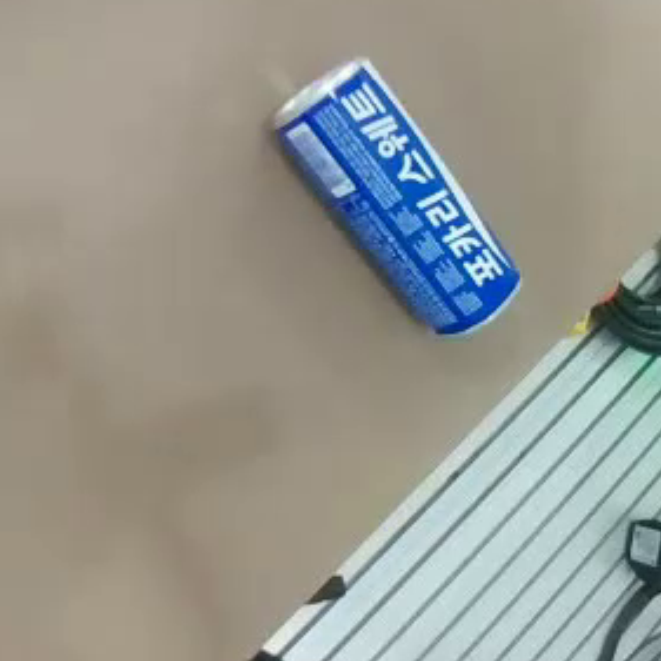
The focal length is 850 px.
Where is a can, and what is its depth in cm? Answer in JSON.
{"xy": [396, 196], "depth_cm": 37.1}
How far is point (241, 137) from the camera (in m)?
0.375
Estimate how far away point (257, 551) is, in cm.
41.0
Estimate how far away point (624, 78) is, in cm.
48.9
